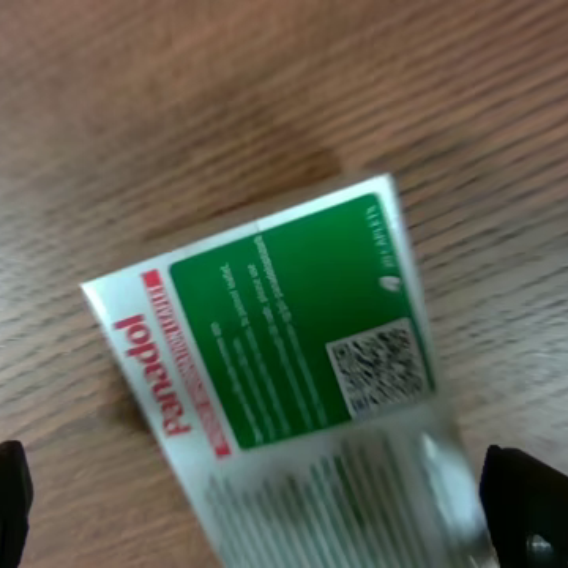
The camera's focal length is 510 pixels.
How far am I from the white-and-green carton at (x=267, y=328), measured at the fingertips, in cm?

3.1 cm.

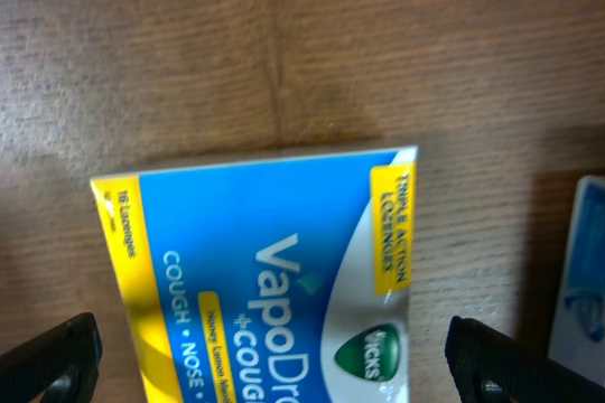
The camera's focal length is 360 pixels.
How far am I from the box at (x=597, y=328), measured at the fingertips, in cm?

10.0 cm.

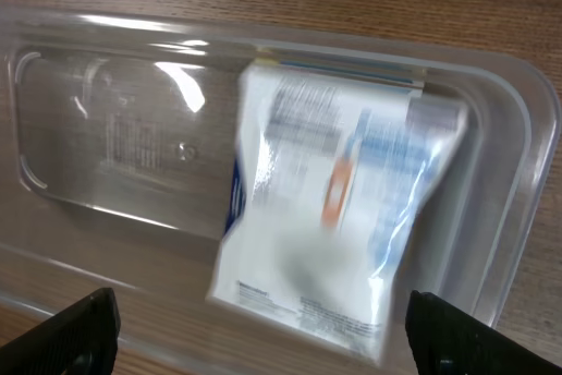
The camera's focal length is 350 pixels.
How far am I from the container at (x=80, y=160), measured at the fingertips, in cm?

22.2 cm.

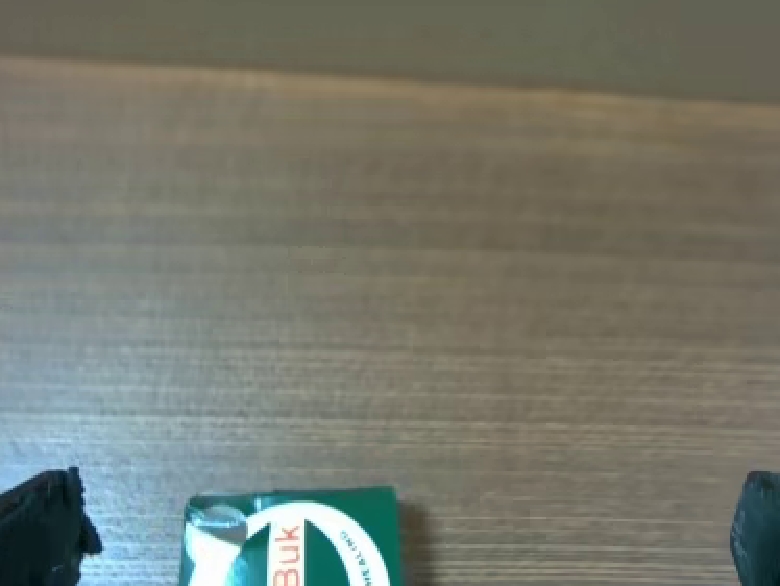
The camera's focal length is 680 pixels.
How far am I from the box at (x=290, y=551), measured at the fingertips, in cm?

11.0 cm.

